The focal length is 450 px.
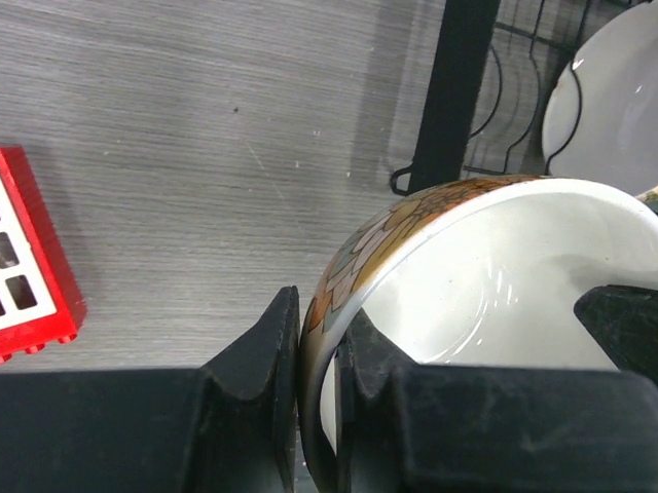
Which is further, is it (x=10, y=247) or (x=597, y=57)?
(x=597, y=57)

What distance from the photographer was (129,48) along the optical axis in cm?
23.2

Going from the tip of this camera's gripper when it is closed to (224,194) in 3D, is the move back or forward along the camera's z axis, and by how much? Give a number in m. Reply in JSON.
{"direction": "forward", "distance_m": 0.115}

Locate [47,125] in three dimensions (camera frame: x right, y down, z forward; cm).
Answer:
(-14.6, -6.3, 22.7)

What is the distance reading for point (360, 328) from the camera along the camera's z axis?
0.350 ft

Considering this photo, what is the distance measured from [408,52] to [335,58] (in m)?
0.050

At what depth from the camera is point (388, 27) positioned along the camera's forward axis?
275mm

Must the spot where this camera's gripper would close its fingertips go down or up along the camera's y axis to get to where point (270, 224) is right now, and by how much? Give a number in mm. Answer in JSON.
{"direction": "up", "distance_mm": 33}

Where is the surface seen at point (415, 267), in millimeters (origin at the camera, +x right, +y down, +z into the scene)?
(31, 7, 157)

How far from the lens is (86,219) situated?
242mm

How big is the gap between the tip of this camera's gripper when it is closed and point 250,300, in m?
0.143

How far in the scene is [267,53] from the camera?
256 mm

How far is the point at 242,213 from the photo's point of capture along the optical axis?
270 mm

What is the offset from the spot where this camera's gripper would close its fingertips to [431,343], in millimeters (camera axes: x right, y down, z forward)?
(43, 18, 18)

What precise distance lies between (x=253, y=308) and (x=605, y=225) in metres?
0.209

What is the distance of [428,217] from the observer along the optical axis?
10.1 cm

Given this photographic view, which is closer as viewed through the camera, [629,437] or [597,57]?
[629,437]

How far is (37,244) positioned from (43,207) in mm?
31

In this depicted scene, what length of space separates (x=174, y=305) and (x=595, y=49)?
31.3 centimetres

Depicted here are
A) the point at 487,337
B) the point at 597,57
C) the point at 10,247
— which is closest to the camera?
the point at 487,337

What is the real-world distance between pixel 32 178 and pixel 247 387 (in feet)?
0.717

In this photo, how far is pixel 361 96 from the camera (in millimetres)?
279

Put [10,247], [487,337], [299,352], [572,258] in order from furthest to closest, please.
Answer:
[10,247], [487,337], [572,258], [299,352]

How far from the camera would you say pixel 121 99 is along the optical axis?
236 millimetres

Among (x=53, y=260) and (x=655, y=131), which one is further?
(x=655, y=131)

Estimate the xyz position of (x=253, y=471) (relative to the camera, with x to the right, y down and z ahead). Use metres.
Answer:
(-0.010, 0.031, 0.060)

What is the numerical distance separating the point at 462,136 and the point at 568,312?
0.367 ft
